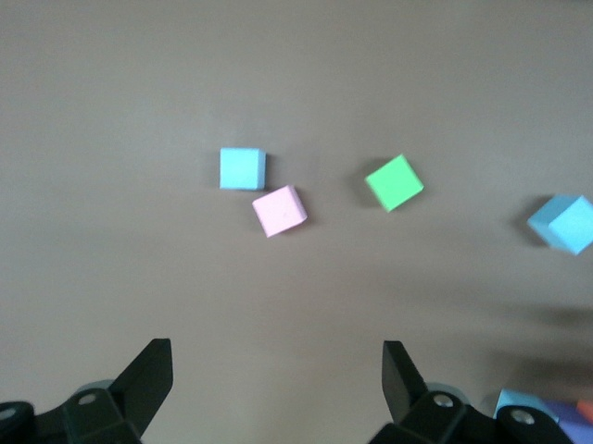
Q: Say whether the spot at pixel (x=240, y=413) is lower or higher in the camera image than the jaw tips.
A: Lower
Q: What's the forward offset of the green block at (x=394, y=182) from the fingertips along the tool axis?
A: Approx. 14.8 inches
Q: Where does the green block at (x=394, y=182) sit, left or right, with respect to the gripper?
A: Right
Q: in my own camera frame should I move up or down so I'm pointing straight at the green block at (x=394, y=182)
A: Up
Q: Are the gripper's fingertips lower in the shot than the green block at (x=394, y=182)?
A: Yes
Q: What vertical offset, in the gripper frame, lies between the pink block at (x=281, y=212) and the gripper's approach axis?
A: Up: 1.9 inches
